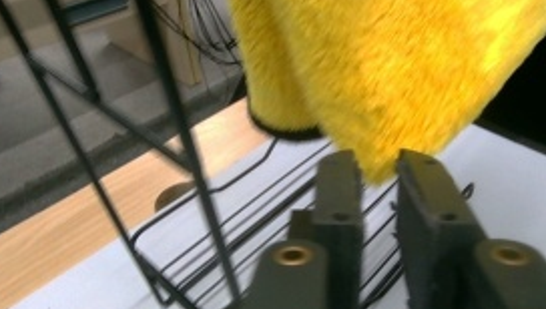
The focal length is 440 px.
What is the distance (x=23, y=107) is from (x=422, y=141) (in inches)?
71.01

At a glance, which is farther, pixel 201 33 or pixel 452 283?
pixel 201 33

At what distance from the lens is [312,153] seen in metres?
0.42

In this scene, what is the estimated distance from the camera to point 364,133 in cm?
13.0

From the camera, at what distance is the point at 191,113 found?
1.62 meters

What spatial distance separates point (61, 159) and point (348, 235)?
151.9 centimetres

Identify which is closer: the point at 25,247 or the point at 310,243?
the point at 310,243

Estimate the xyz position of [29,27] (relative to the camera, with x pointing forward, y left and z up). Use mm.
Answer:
(1268, 646, 342)

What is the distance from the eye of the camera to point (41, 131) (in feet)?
5.11

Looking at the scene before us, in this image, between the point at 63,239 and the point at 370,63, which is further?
the point at 63,239

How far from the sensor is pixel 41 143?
1510mm

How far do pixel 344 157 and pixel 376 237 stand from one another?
0.803 ft

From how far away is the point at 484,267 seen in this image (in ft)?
0.20

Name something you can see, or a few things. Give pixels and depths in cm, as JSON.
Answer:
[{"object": "cloth", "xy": [388, 21], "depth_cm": 12.8}]

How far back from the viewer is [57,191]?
4.425 feet

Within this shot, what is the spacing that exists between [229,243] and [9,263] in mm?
178

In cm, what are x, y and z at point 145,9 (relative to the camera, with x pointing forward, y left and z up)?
(9.7, 2.6, 3.1)

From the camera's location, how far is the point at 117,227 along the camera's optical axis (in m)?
0.25
